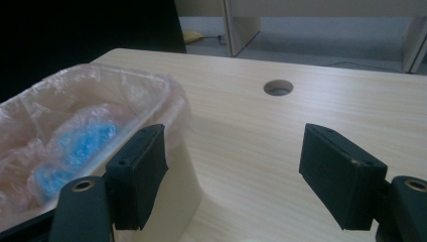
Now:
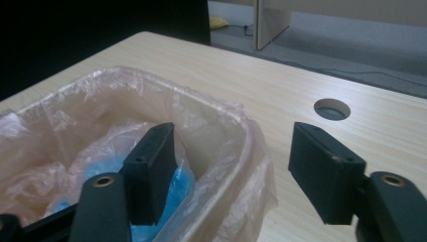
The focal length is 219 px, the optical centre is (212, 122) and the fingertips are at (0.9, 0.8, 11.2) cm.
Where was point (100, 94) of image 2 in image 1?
[67, 87]
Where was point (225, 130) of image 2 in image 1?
[155, 90]
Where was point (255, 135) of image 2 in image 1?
[174, 88]
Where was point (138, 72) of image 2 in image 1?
[95, 65]
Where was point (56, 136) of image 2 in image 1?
[34, 121]
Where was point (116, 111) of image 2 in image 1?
[83, 100]
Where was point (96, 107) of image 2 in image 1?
[66, 98]
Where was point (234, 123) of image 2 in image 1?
[161, 84]
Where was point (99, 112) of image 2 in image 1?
[69, 102]
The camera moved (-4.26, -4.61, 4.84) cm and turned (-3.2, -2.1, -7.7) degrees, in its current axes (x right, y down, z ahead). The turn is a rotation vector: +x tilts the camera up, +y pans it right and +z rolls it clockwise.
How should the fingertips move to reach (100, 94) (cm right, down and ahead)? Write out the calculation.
In image 1: (67, 87)
Lens distortion: small
Corrected for the turn = (67, 87) rotated by (3.2, 2.1, 7.7) degrees = (83, 57)
Shift in y = 57 - 94 = -37 px
Pixels from centre = 57 - 122 = -65 px
Depth = (focal length · move down - pixels from centre · move ahead) / shift = (219 · (-4.61) - (-65) · 4.84) / (-37) = (-1009.59 - (-314.6)) / (-37) = -694.99 / (-37) = 18.8 cm
Right of the camera = (x - centre x) · depth / focal length = (100 - 212) · 18.8 / 219 = -9.6 cm
Down from the camera = (y - centre y) · depth / focal length = (94 - 122) · 18.8 / 219 = -2.4 cm
From the fingertips = (right, down, depth) - fingertips = (-9.6, -2.4, 18.8) - (0.9, 0.8, 11.2) = (-10.5, -3.2, 7.6) cm
Would the fingertips close on that exact spot? no
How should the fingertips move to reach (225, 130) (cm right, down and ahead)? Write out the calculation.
In image 1: (155, 90)
Lens distortion: small
Corrected for the turn = (155, 90) rotated by (3.2, 2.1, 7.7) degrees = (169, 71)
Shift in y = 71 - 130 = -59 px
Pixels from centre = 71 - 122 = -51 px
Depth = (focal length · move down - pixels from centre · move ahead) / shift = (219 · (-4.61) - (-51) · 4.84) / (-59) = (-1009.59 - (-246.84)) / (-59) = -762.75 / (-59) = 12.9 cm
Right of the camera = (x - centre x) · depth / focal length = (225 - 212) · 12.9 / 219 = 0.8 cm
Down from the camera = (y - centre y) · depth / focal length = (130 - 122) · 12.9 / 219 = 0.5 cm
From the fingertips = (right, down, depth) - fingertips = (0.8, 0.5, 12.9) - (0.9, 0.8, 11.2) = (-0.1, -0.3, 1.7) cm
Would the fingertips close on that exact spot? no
